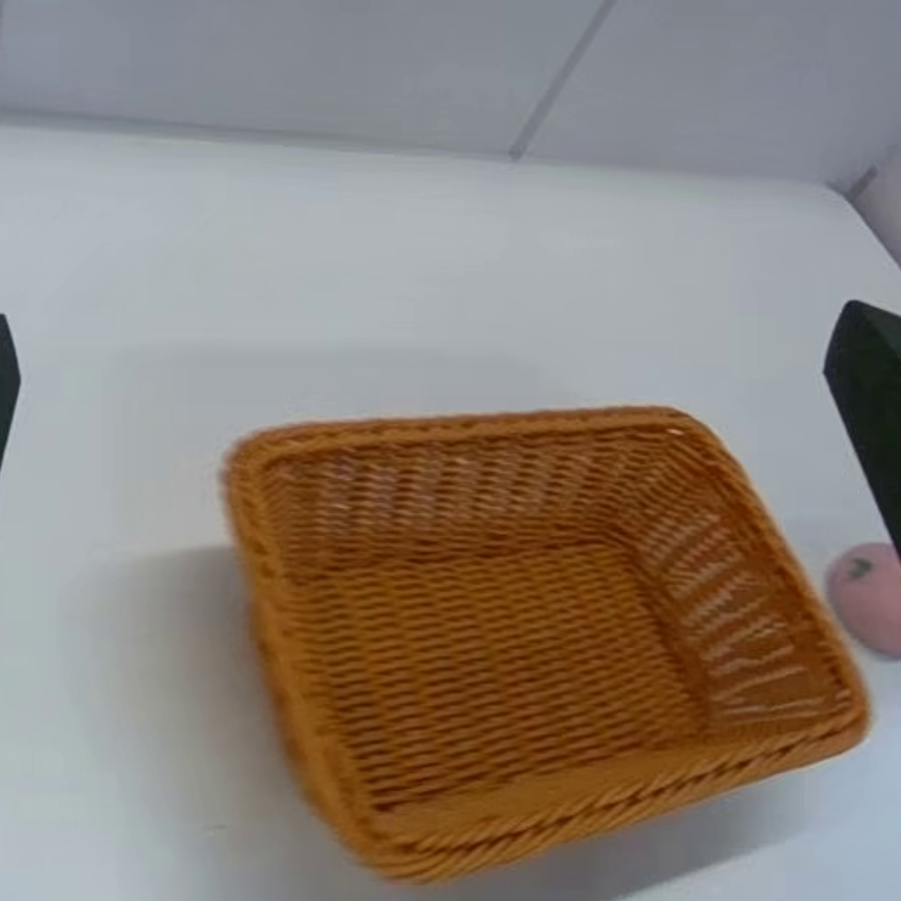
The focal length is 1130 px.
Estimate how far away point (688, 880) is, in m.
0.54
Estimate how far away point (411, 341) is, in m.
0.69
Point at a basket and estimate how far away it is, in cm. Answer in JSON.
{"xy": [543, 632], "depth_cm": 56.8}
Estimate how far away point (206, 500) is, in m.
0.56
